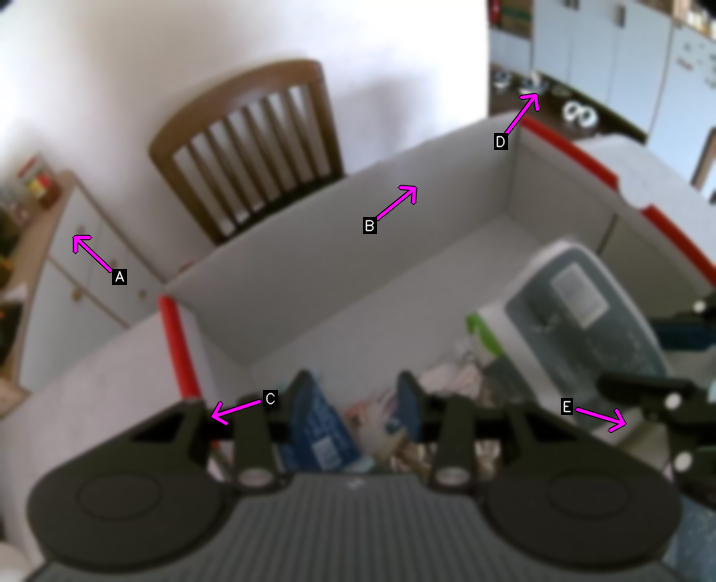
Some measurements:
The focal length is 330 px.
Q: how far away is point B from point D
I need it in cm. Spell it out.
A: two hundred fifty centimetres
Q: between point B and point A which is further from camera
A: point A
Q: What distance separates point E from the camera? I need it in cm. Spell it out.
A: twelve centimetres
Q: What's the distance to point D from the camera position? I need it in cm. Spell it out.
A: one hundred eighty-four centimetres
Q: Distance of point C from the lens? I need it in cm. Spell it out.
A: nine centimetres
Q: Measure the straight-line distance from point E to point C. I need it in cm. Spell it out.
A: eighteen centimetres
